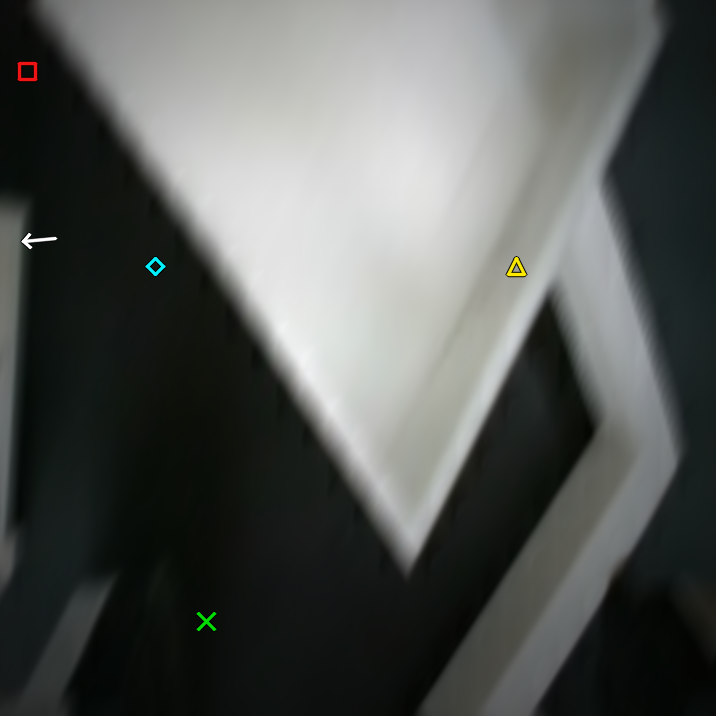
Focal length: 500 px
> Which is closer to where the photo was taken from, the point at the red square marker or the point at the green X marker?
point at the red square marker
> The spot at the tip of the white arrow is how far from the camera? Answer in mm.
197
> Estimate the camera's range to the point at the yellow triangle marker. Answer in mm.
129
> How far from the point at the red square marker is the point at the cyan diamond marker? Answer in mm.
61
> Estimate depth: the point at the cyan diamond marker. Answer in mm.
211
